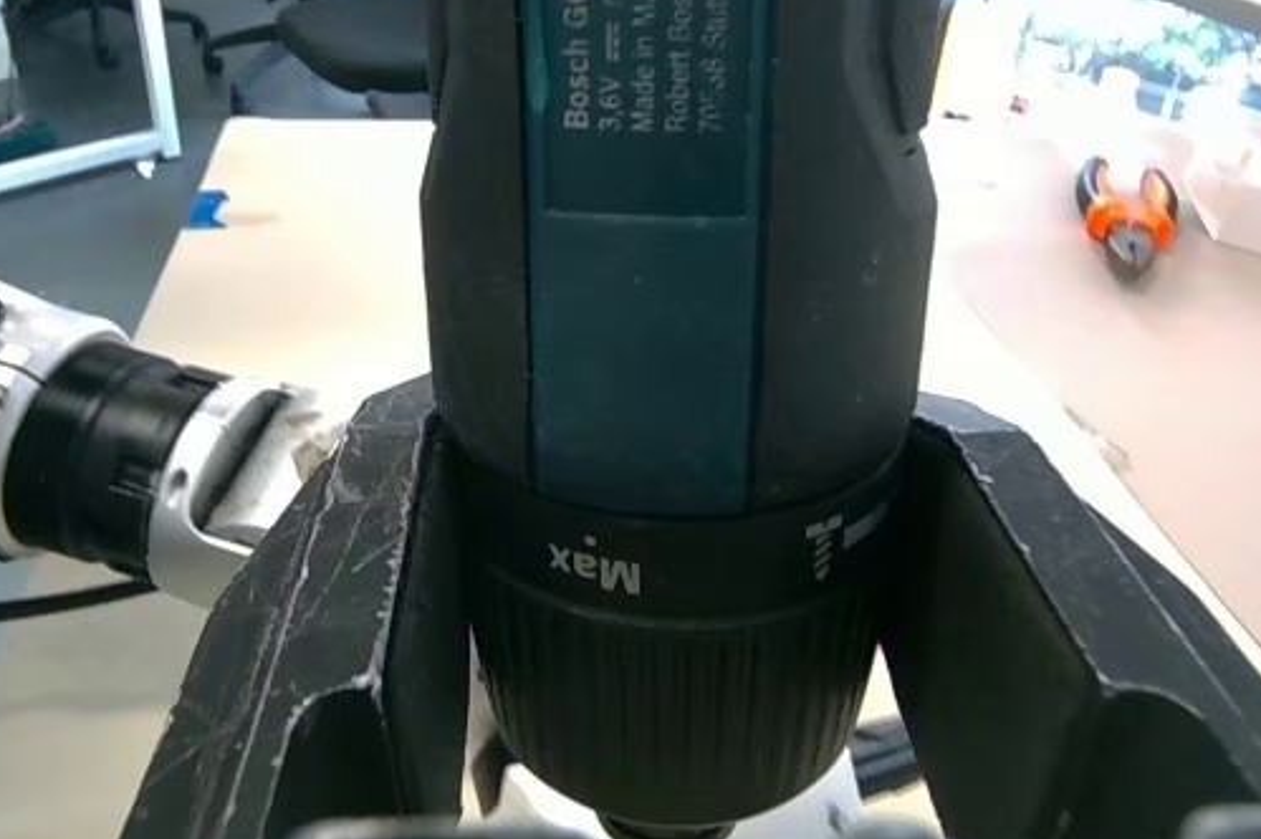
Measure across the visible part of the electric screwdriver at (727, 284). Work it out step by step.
True size ≈ 3.5 cm
Edge pixels: (428, 284), (926, 284)
Size in the image = 926 - 428 = 498 px
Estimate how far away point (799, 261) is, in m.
0.064
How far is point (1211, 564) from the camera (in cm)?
34.0
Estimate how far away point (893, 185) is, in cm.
6.5
